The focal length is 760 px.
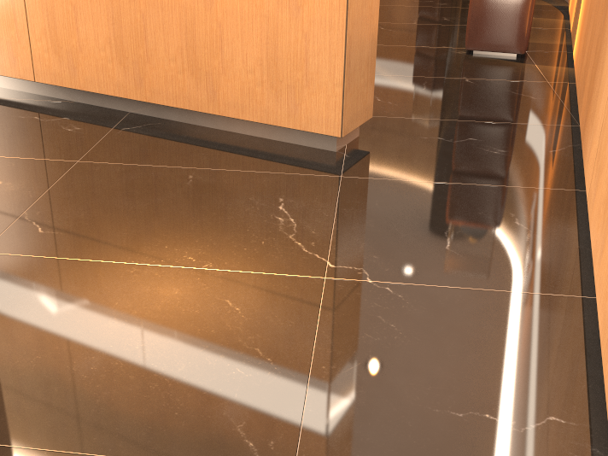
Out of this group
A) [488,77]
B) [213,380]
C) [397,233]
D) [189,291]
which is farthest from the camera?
[488,77]

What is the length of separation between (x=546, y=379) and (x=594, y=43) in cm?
234

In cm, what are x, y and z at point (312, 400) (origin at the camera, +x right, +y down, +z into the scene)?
(2, 49, 215)

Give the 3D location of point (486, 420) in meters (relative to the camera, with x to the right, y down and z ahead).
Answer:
(0.50, 0.53, 2.10)

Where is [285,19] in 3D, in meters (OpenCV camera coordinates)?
(-0.09, -1.05, 3.77)

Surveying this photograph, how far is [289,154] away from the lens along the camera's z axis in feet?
12.9

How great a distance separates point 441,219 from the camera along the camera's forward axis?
3.26 m

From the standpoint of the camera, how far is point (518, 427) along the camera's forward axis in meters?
2.08

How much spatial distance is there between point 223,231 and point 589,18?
9.25 feet

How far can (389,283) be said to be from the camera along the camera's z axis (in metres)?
2.76

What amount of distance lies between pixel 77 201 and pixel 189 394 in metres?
1.49

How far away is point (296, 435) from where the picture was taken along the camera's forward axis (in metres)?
2.03

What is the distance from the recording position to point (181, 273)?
9.15ft

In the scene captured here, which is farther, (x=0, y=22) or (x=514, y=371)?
(x=0, y=22)

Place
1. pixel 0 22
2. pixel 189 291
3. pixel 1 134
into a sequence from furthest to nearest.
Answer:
pixel 0 22 → pixel 1 134 → pixel 189 291

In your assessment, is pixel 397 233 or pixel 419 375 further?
pixel 397 233

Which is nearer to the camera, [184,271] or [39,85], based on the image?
[184,271]

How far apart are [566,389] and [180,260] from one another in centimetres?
143

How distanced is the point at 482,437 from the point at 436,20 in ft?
19.6

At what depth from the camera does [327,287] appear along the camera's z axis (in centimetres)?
273

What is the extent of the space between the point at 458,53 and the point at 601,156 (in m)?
3.40

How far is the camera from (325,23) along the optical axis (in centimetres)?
368

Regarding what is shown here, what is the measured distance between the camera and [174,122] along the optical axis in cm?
439
